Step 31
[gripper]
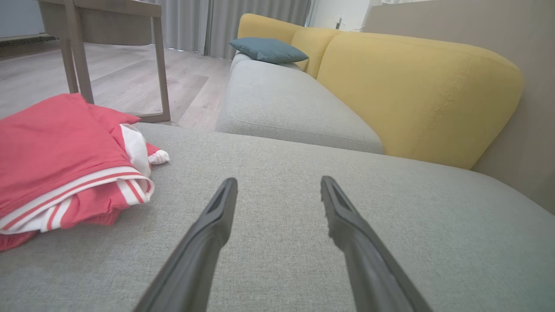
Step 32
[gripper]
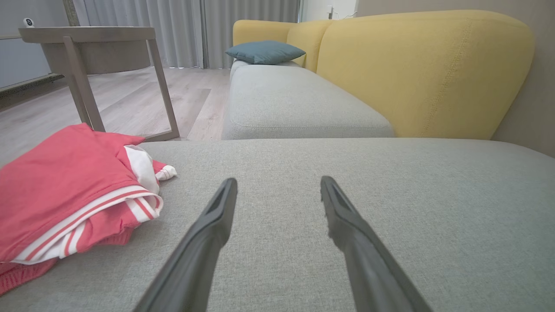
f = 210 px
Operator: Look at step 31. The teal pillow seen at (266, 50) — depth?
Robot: 61.3 inches
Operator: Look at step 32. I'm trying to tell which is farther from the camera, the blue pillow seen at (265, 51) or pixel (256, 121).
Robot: the blue pillow seen at (265, 51)
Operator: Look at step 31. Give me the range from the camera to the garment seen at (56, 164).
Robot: 7.5 inches
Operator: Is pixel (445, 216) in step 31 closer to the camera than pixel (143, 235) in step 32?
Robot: nope
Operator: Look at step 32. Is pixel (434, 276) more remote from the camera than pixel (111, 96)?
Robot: nope
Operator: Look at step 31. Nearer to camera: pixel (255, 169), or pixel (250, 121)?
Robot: pixel (255, 169)
